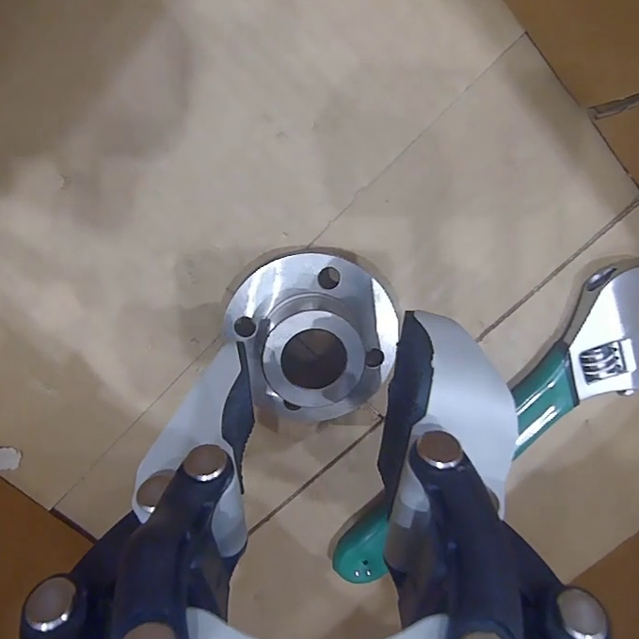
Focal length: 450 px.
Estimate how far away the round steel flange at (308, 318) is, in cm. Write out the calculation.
Real size ≈ 5.4 cm
Opposite edges: (280, 257), (351, 412)
Size in the image = √((351 - 280)² + (412 - 257)²) = 170 px
Depth = focal length × real size / size in the image = 450 × 5.4 / 170 = 14.3 cm
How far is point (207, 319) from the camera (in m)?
0.146
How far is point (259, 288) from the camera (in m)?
0.138
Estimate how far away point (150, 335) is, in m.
0.146
